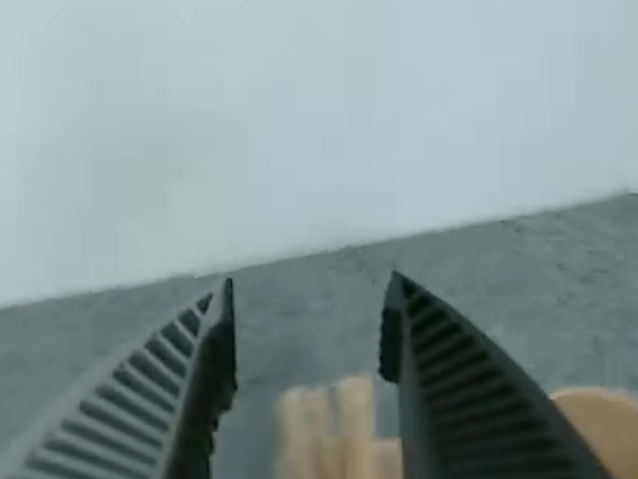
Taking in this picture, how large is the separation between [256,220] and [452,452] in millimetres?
439

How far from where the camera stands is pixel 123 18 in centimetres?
36.4

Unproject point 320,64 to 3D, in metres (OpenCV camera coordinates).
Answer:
(0.001, -0.109, 0.442)

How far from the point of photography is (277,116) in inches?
18.05

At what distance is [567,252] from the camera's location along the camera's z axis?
632 millimetres

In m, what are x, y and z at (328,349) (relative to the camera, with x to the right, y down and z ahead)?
(0.006, 0.074, 0.495)

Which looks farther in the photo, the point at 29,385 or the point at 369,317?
the point at 369,317

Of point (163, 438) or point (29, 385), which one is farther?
point (29, 385)

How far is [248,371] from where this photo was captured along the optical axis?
0.468m

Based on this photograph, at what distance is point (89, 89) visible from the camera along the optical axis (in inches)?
15.28

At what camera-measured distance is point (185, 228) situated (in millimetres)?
498

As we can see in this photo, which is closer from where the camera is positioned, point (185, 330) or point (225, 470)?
point (185, 330)

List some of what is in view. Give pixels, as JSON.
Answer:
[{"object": "chopstick tops", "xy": [326, 470]}]

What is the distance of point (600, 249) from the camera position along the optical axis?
64.6cm

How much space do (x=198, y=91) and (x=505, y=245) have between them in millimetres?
319

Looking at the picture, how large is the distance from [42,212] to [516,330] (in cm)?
34.7

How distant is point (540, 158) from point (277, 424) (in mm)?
328

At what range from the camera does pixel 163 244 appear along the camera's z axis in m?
0.500
